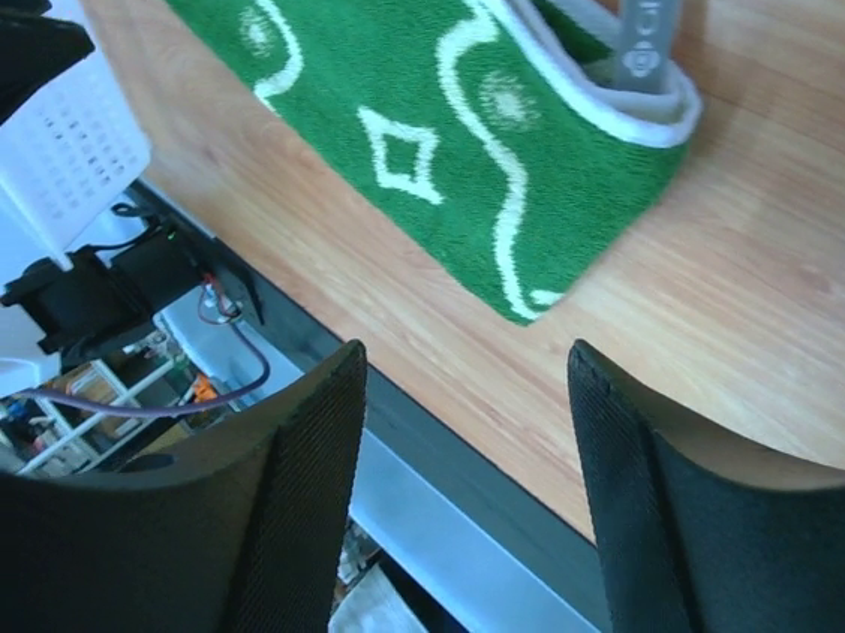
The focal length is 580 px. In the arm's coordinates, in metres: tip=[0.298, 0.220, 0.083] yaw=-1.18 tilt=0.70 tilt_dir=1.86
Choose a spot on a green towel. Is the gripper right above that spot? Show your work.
Green towel: at (424, 50)
Where the gripper would land: (579, 244)
Error right in the image ≈ -0.060 m
Error up in the image ≈ 0.044 m
Image right, in the arm's axes = (cos(yaw), sin(yaw)) = (cos(-1.18), sin(-1.18)) = (0.381, -0.925)
Image up, in the arm's axes = (-sin(yaw), cos(yaw)) = (0.925, 0.381)
Move = error right * image right + error up * image up = -0.060 * (0.381, -0.925) + 0.044 * (0.925, 0.381) = (0.018, 0.072) m
Target = tip + move = (0.298, 0.220) + (0.018, 0.072) = (0.316, 0.292) m
Length of the move = sqrt(0.018^2 + 0.072^2) = 0.074 m
Lined up (within 0.02 m)? 0.074 >= 0.02, so no
